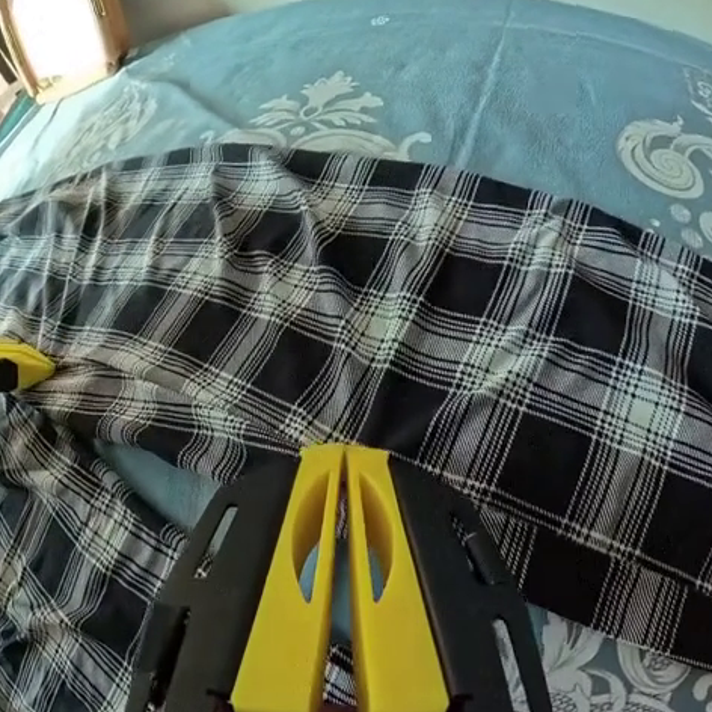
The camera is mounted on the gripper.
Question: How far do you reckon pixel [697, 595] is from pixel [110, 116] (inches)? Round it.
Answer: Just about 32 in.

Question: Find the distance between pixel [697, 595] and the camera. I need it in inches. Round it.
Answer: Roughly 5 in.

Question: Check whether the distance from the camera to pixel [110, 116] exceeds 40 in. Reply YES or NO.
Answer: NO

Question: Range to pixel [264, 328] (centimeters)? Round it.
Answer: The camera is 26 cm from pixel [264, 328].

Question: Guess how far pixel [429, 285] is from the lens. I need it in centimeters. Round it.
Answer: 24 cm, roughly.

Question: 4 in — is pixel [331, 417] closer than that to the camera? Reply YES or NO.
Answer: NO

